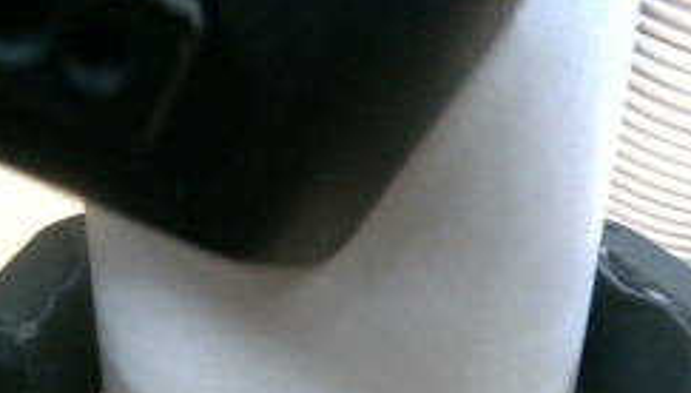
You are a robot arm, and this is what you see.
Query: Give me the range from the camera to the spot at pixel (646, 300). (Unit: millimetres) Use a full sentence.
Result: From the viewpoint of this photo, the spot at pixel (646, 300) is 76 mm away.
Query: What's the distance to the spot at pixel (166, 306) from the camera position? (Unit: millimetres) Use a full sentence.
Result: From the lens, the spot at pixel (166, 306) is about 60 mm away.
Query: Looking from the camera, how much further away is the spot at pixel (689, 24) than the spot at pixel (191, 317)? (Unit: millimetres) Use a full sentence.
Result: How much farther the spot at pixel (689, 24) is than the spot at pixel (191, 317) from the camera: 129 mm.
